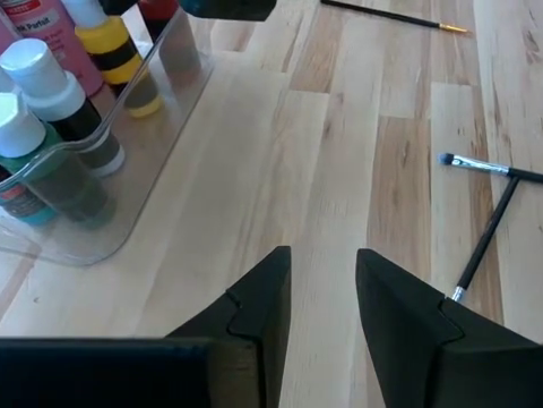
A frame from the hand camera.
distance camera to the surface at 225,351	1.5 in
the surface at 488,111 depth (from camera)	11.7 in
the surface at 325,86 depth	12.9 in
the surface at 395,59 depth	13.4 in
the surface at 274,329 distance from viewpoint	2.7 in
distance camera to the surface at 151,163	11.7 in
